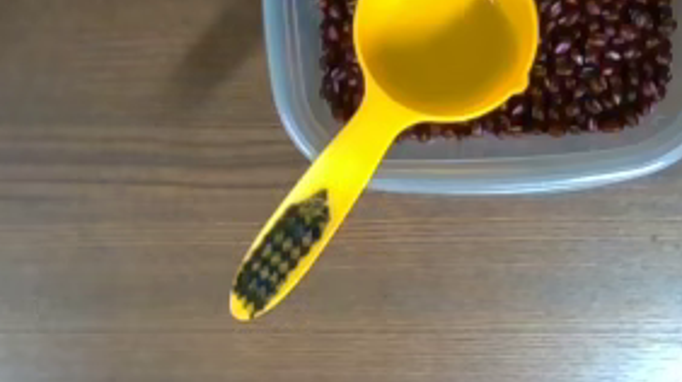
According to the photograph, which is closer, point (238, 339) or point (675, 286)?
point (675, 286)

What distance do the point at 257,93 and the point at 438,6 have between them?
0.11m

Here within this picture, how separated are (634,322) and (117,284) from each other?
24.5 centimetres

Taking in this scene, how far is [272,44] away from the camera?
27.5 centimetres

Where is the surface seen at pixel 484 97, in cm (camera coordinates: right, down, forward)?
(5.1, -3.3, 27.2)

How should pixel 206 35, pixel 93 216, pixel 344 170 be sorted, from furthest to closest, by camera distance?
pixel 93 216, pixel 206 35, pixel 344 170

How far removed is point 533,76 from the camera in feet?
0.96

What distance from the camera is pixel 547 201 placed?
0.35m

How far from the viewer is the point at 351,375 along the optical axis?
38.4 cm

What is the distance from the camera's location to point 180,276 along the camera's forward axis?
38.1 cm

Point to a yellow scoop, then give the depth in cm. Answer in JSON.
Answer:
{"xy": [424, 54], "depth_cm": 27.3}

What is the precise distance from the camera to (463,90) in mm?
272

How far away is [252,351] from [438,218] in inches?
4.43

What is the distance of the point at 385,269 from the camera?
36.7cm

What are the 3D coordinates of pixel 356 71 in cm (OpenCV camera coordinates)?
(0.6, -4.6, 29.9)

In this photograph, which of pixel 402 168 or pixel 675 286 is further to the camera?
pixel 675 286

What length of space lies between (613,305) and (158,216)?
0.21 metres

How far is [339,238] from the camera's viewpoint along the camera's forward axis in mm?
366
